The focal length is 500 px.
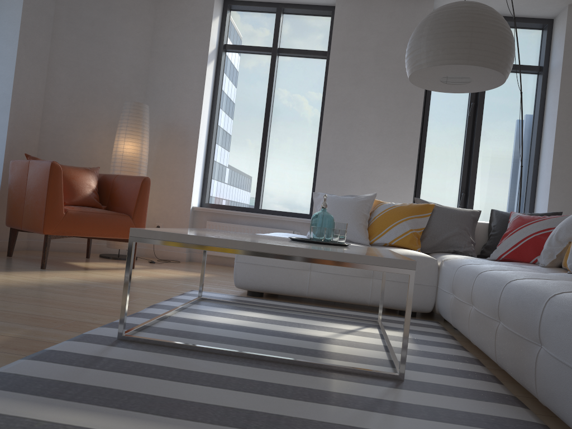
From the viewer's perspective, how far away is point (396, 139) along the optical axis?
16.6 feet

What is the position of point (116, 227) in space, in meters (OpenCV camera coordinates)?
(-1.37, 0.11, 4.00)

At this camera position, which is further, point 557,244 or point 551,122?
point 551,122

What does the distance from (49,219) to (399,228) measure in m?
2.59

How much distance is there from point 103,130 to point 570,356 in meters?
4.80

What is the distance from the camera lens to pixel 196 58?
17.5ft

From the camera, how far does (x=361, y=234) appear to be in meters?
3.85

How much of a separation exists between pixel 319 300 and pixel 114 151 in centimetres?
259

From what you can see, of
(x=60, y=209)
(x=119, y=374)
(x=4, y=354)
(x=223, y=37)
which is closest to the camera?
(x=119, y=374)

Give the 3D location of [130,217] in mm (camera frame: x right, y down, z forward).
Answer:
(-1296, 26, 4142)

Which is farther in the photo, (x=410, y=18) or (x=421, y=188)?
(x=421, y=188)

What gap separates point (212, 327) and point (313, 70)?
13.3 feet

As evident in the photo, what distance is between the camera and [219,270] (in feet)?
15.8

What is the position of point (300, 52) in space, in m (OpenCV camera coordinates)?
(0.17, -1.84, 5.61)

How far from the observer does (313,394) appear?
153cm

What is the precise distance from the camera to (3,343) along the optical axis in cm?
174

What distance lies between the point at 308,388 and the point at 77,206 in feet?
9.76

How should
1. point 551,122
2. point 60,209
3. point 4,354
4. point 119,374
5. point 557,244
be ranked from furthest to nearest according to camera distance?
1. point 551,122
2. point 60,209
3. point 557,244
4. point 4,354
5. point 119,374

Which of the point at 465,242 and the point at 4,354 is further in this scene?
the point at 465,242

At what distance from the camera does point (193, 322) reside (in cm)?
235

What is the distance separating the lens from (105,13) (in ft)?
16.7

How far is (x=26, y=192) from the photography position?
3811mm

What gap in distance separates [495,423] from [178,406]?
3.01ft
